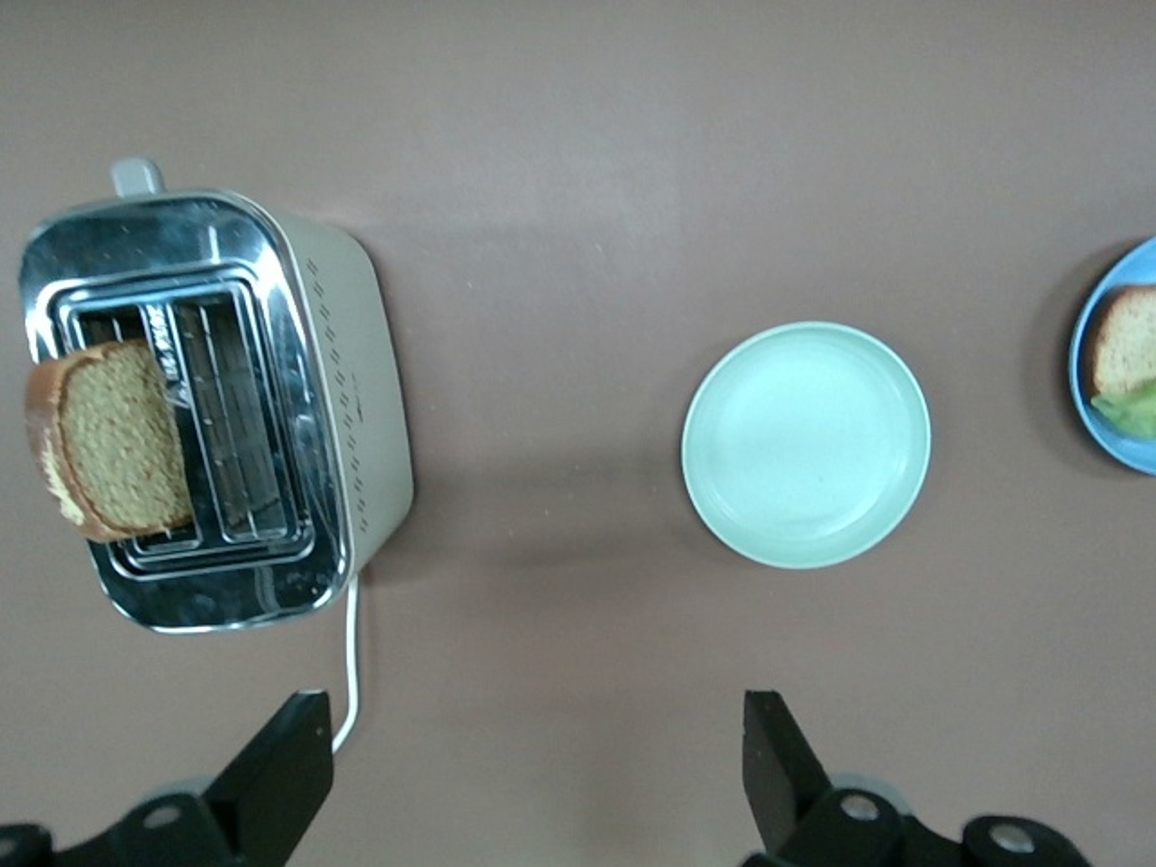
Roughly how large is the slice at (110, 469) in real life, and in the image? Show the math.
True size ≈ 9.9 cm
Endpoints: (81, 351), (127, 535)
Size in the image = sqrt((127 - 81)^2 + (535 - 351)^2) = 190 px
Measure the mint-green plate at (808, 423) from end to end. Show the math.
True size ≈ 20.2 cm
Endpoints: (807, 322), (807, 568)
Size in the image = 568 - 322 = 246 px
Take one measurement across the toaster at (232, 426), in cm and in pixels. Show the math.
True size ≈ 24.3 cm
Endpoints: (171, 191), (283, 617)
Size in the image = sqrt((283 - 171)^2 + (617 - 191)^2) = 440 px
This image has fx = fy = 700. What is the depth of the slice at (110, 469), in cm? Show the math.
Depth = focal length * true size / size in the image = 700 * 9.9 / 190 = 36.5 cm
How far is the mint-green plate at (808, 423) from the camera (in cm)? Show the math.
Depth = focal length * true size / size in the image = 700 * 20.2 / 246 = 57.5 cm
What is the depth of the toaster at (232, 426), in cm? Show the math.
Depth = focal length * true size / size in the image = 700 * 24.3 / 440 = 38.7 cm
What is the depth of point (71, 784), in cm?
62.9
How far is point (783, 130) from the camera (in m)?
0.54
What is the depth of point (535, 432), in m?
0.57
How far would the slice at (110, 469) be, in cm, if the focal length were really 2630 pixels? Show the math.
Depth = focal length * true size / size in the image = 2630 * 9.9 / 190 = 137.0 cm
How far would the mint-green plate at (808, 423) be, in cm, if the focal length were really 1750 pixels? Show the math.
Depth = focal length * true size / size in the image = 1750 * 20.2 / 246 = 143.7 cm
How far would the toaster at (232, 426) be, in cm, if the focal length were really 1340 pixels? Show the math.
Depth = focal length * true size / size in the image = 1340 * 24.3 / 440 = 74.0 cm
